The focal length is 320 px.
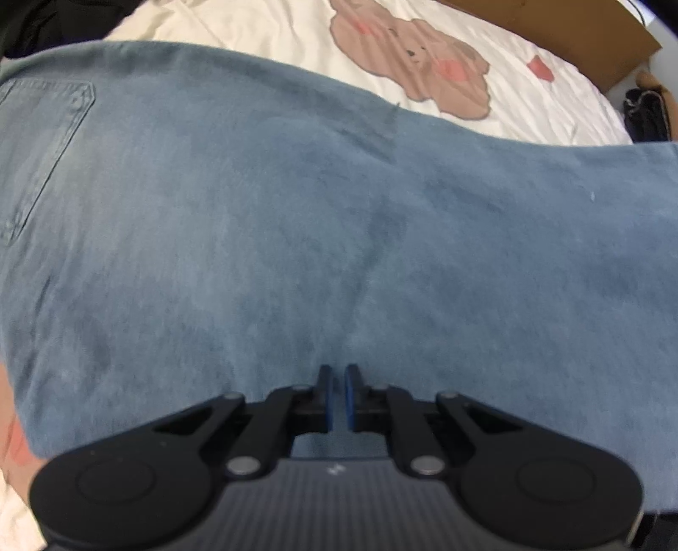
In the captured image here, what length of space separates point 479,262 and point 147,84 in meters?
0.27

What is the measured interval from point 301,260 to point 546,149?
9.53 inches

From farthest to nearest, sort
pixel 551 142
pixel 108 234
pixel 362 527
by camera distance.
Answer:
1. pixel 551 142
2. pixel 108 234
3. pixel 362 527

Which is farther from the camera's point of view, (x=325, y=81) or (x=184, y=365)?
(x=325, y=81)

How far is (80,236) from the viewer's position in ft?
0.48

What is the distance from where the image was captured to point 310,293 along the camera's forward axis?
162 mm

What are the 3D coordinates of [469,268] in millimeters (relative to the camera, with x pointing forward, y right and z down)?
(176, 80, -18)

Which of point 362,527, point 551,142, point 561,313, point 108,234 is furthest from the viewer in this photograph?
point 551,142

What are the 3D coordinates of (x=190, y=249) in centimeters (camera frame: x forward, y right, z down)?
(15.7, -8.0, -2.7)

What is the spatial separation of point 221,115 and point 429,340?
0.638ft

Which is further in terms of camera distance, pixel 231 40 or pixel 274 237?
pixel 231 40

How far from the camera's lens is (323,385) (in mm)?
111

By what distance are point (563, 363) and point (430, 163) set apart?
16.7cm

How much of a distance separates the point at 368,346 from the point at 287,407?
8.1 centimetres

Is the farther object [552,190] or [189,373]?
[552,190]

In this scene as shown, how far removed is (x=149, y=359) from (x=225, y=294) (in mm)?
61

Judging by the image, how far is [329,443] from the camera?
5.72 inches

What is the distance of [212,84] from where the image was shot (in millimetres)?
174

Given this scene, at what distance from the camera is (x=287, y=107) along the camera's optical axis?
183 millimetres

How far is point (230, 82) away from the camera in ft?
0.58

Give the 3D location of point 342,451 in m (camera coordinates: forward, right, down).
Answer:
(0.145, 0.003, 0.077)

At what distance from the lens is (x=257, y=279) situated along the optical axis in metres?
0.16

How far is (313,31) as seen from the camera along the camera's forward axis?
22.4cm
